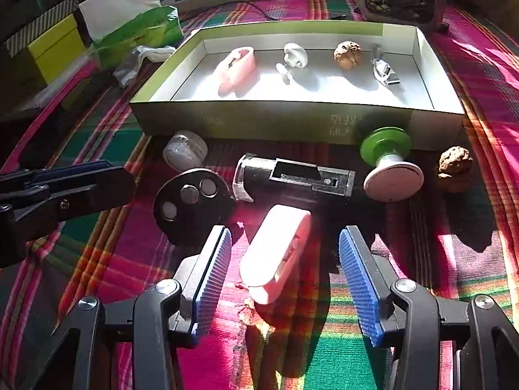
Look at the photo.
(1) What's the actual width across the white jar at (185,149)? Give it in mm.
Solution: ~27 mm
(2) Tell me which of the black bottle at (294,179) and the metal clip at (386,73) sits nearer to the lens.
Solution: The black bottle
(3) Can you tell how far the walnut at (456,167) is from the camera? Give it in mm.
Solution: ~134 mm
